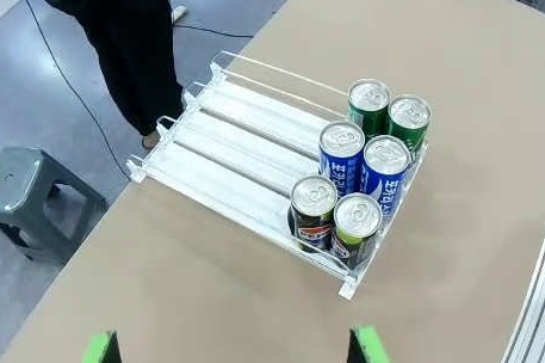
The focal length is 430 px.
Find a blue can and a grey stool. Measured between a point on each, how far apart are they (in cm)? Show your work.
Blue can: at (341, 140), depth ≈ 46.8 cm
Grey stool: at (23, 176), depth ≈ 134.6 cm
Gap across the image ≈ 84.6 cm
Depth gap = 134.6 - 46.8 = 87.8 cm
Straight-line distance = √(gap across the image² + depth gap²) = √(84.6² + 87.8²) = 121.9 cm
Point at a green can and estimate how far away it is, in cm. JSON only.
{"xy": [367, 93], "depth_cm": 49.0}
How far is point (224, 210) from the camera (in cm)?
60.6
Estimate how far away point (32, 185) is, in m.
1.325
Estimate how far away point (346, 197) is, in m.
0.450
